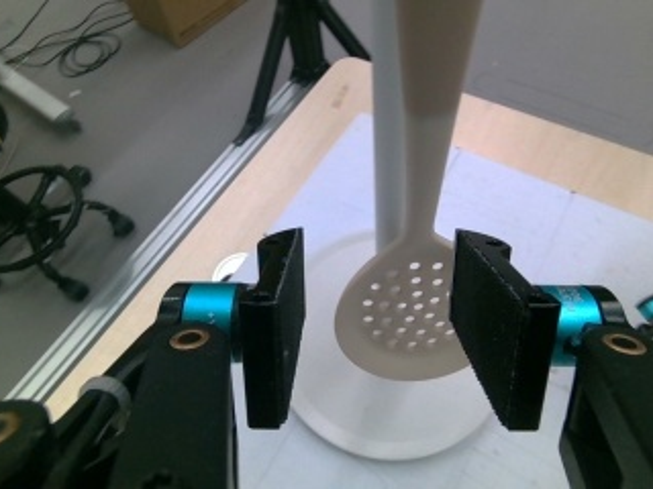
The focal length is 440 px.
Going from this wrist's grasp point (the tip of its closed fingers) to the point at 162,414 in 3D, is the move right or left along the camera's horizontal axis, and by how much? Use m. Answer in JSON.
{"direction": "left", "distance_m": 0.032}

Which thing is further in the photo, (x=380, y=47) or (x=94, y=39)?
(x=94, y=39)

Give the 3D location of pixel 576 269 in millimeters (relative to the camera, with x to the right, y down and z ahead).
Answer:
(234, 24, 406)

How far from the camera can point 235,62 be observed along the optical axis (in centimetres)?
155.6

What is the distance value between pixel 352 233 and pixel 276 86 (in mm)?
1176

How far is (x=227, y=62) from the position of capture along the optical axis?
1559 mm

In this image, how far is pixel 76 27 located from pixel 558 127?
1.88 metres

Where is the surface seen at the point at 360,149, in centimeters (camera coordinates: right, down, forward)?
(3.9, -10.8, 50.3)

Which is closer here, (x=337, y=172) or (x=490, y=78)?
(x=337, y=172)

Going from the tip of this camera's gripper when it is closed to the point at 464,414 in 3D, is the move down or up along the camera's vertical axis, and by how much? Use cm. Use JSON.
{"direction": "down", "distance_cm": 12.7}

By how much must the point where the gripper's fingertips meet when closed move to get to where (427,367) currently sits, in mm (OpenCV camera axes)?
(46, 64, 140)

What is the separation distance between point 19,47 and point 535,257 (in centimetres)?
202.6

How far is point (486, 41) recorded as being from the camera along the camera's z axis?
1.54 metres

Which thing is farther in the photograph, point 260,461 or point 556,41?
point 556,41

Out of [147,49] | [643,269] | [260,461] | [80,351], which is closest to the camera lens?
[260,461]

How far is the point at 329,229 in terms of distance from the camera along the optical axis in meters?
0.45

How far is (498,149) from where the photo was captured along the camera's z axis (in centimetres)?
49.9

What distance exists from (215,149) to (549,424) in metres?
1.22

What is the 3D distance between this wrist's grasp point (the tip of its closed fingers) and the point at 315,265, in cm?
31.2

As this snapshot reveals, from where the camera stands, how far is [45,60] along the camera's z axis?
1.65 m

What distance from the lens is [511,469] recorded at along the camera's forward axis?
0.33m

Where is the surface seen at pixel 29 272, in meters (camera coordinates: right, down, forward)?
(-0.802, 0.075, 1.211)

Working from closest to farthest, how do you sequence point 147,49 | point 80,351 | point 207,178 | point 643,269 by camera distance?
1. point 643,269
2. point 80,351
3. point 207,178
4. point 147,49

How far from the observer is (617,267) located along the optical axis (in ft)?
1.32

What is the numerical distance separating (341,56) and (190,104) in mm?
532

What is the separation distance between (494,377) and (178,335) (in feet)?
0.19

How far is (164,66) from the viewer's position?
1574 mm
